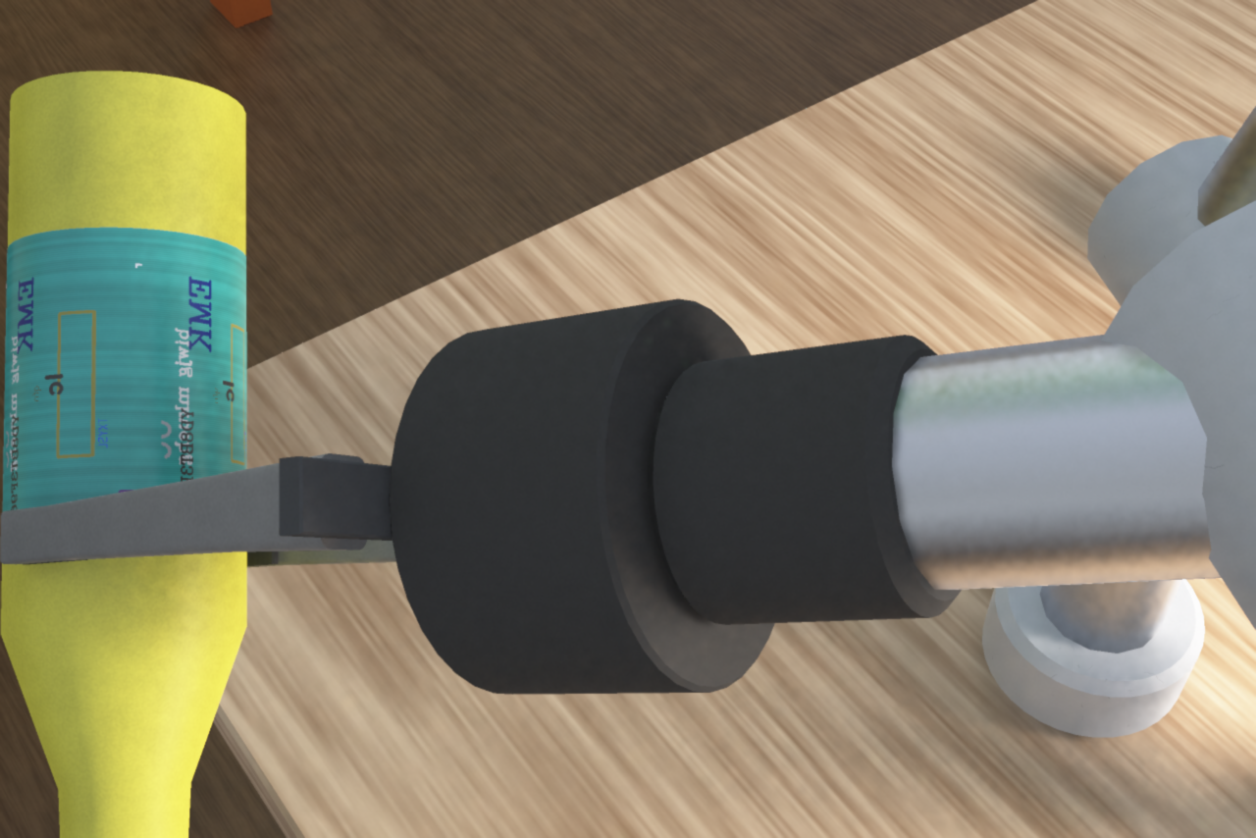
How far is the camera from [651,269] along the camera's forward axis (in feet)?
2.42

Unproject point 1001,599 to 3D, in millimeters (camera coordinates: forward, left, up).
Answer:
(573, -136, -65)

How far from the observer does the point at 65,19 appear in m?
2.16

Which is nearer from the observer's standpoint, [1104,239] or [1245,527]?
[1245,527]

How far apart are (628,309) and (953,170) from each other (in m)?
0.51

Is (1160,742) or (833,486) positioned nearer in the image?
(833,486)

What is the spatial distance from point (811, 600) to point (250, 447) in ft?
1.38

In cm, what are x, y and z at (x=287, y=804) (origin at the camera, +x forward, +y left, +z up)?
(55.2, 11.9, -13.5)

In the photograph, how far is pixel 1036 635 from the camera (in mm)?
560

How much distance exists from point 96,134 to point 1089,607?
35.4 cm

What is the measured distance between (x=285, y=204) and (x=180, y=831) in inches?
62.07

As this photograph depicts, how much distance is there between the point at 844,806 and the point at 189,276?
0.30 metres

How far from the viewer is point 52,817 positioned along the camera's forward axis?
1356mm

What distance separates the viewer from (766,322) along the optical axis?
71.5cm

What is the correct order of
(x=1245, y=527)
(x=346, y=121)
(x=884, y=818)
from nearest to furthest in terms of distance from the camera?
(x=1245, y=527) < (x=884, y=818) < (x=346, y=121)

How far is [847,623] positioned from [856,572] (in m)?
0.33

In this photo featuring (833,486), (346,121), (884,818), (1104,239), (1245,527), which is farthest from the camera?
(346,121)

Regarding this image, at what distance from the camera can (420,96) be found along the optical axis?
2.04 metres

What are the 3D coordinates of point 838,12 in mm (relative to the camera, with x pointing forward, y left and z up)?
(2178, -291, 562)

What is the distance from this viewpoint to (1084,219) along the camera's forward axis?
0.76 metres

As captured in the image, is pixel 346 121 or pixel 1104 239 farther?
pixel 346 121

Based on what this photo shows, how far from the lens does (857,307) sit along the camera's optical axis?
72.1 centimetres

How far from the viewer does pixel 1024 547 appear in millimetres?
268
